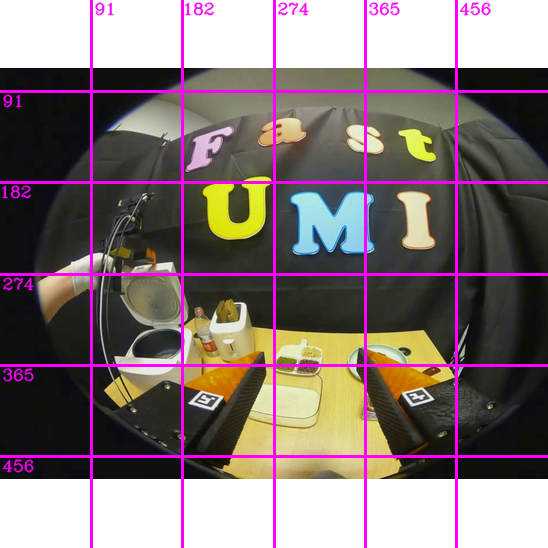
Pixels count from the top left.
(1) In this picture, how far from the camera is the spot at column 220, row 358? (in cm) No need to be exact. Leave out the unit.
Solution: 58
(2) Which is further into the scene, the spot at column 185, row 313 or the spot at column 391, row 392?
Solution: spot at column 185, row 313
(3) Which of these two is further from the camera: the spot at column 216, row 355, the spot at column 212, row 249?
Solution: spot at column 212, row 249
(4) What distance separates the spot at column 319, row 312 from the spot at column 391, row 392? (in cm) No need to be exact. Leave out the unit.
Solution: 75
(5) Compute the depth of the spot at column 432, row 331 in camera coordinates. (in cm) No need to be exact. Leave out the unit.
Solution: 61
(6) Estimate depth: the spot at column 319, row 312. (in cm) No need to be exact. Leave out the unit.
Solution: 79
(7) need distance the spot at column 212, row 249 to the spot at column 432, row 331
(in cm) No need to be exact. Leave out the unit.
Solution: 119
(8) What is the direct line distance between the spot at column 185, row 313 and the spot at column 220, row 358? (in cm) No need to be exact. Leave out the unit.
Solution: 22
